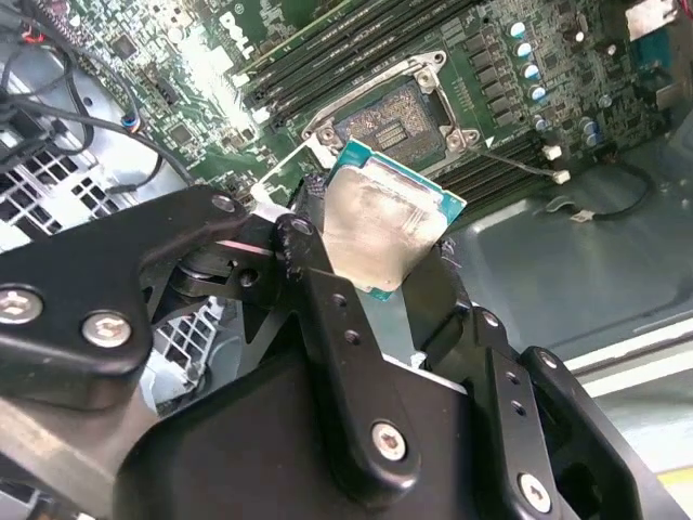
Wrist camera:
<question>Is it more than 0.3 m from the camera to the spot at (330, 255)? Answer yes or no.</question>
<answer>No.</answer>
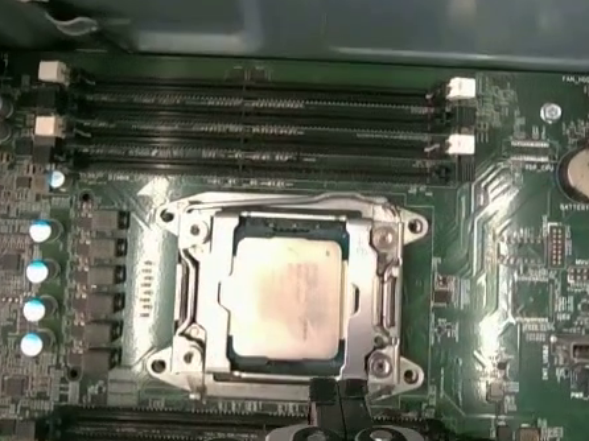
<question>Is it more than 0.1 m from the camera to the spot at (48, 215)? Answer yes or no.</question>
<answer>Yes.</answer>
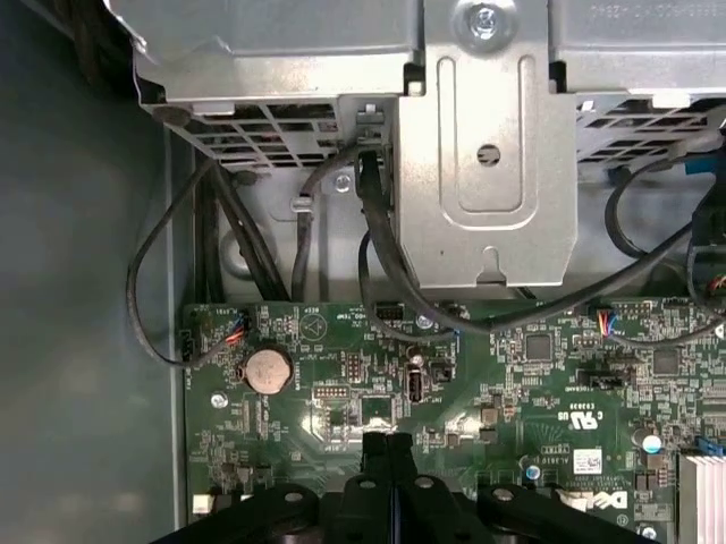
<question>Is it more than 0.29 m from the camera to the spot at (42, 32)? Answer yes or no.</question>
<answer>No.</answer>
